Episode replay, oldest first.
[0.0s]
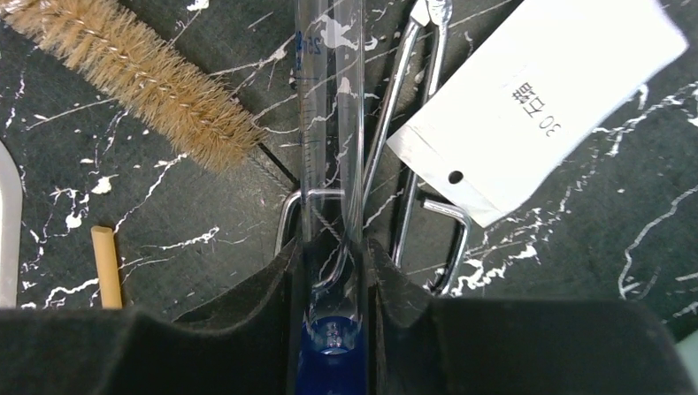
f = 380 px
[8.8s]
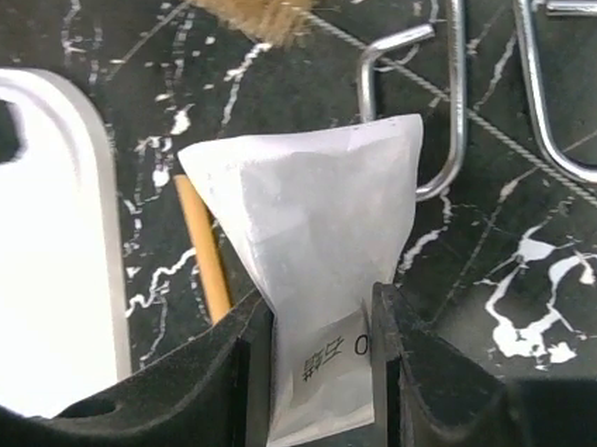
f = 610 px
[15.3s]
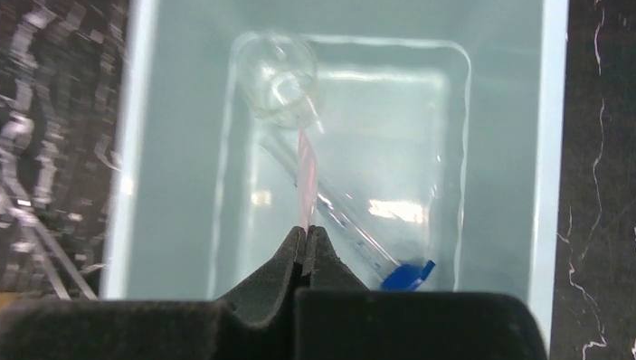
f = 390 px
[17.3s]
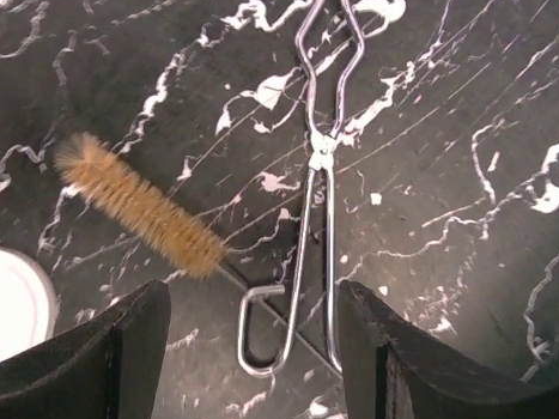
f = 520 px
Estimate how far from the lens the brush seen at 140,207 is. 26.1 cm
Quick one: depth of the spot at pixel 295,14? 27.9 cm
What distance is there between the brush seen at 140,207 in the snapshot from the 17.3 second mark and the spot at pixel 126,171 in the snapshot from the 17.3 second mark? 2.0 cm
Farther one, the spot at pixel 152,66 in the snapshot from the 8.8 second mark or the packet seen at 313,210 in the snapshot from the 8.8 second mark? the spot at pixel 152,66 in the snapshot from the 8.8 second mark
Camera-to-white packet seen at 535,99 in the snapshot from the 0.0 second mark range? 13.2 cm
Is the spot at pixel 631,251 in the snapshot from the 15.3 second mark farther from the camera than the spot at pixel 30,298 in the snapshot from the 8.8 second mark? yep
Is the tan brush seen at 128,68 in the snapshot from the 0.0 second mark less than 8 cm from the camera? nope
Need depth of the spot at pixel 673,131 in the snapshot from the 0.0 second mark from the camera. 14.5 cm
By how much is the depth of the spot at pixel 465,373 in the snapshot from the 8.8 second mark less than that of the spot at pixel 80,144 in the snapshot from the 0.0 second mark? 6.3 cm
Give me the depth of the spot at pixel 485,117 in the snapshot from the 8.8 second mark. 17.2 cm
